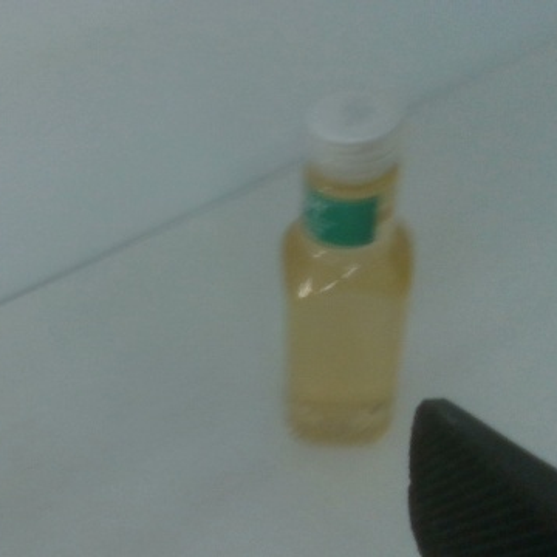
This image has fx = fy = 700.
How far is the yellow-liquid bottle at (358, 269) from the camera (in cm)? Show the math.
Real span ≈ 6.1 cm
Edges: (282, 269), (412, 269)
Span in the image = 412 - 282 = 130 px
Depth = focal length * real span / span in the image = 700 * 6.1 / 130 = 32.8 cm
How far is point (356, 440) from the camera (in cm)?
40.3
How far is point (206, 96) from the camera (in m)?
0.510
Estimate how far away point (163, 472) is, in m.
0.407
